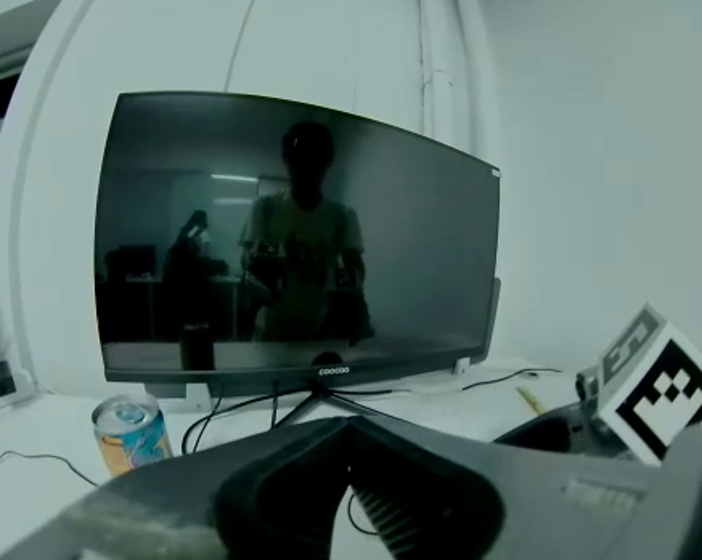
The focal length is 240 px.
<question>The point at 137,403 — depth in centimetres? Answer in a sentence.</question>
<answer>In camera coordinates, the point at 137,403 has a depth of 13.6 centimetres.</answer>
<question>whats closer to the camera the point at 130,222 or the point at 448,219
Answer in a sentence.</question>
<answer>Of the point at 130,222 and the point at 448,219, nearest the camera position is the point at 130,222.</answer>
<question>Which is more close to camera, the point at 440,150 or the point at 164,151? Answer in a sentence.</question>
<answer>Comparing the point at 440,150 with the point at 164,151, the nearer to the camera is the point at 164,151.</answer>
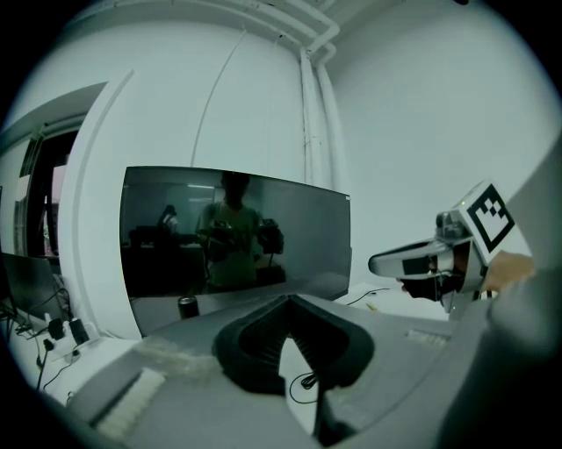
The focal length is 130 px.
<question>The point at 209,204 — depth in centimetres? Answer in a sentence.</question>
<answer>In camera coordinates, the point at 209,204 has a depth of 23.1 centimetres.</answer>
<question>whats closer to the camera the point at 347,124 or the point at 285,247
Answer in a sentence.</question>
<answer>Of the point at 347,124 and the point at 285,247, nearest the camera position is the point at 285,247.</answer>
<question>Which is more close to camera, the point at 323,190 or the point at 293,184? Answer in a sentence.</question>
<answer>Comparing the point at 323,190 with the point at 293,184, the nearer to the camera is the point at 293,184.</answer>
